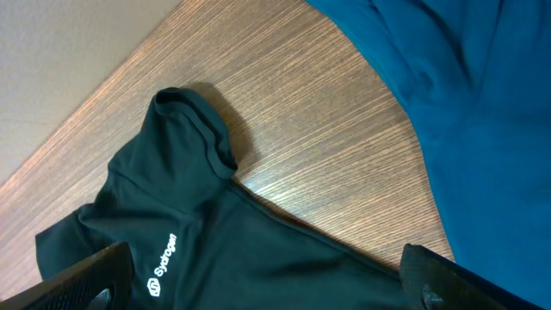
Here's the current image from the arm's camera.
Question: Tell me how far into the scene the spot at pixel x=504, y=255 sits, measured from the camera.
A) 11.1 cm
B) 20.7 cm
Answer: B)

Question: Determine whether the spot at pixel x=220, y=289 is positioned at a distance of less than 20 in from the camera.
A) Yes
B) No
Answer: A)

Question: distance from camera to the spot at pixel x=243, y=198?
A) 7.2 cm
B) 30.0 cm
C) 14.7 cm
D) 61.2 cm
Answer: B)

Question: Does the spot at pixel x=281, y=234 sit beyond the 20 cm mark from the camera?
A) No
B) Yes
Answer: B)

